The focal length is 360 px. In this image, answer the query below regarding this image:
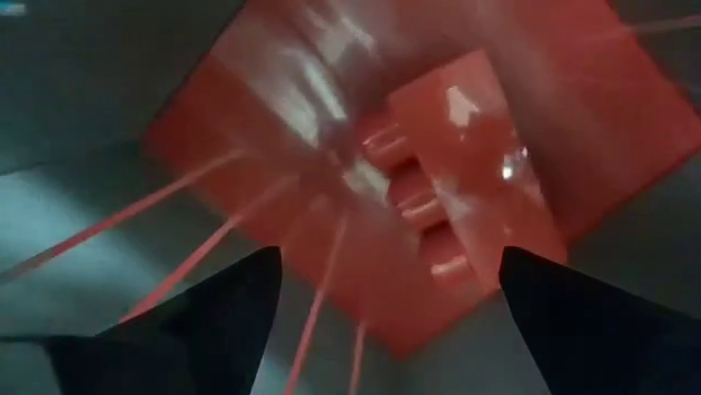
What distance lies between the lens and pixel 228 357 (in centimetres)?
7.4

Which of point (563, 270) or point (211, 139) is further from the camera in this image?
point (211, 139)

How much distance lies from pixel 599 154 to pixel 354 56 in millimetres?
121

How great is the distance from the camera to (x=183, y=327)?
0.061m

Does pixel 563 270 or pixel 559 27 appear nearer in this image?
pixel 563 270

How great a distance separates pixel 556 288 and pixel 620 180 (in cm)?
12.1

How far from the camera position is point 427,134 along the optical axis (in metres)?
0.138

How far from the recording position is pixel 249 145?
0.590ft

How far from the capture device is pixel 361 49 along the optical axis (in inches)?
6.26

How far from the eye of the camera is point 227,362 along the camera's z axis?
7.4cm

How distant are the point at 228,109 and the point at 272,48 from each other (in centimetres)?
3.6

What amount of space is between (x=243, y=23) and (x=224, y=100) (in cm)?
3.6

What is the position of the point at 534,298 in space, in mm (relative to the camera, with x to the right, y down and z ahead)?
(45, 25, 87)

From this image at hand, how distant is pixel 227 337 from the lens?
73 mm

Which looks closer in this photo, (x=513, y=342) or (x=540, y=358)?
(x=540, y=358)

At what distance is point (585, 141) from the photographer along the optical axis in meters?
0.161

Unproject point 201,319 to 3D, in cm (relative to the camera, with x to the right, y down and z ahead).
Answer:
(-2.6, 2.2, 6.4)
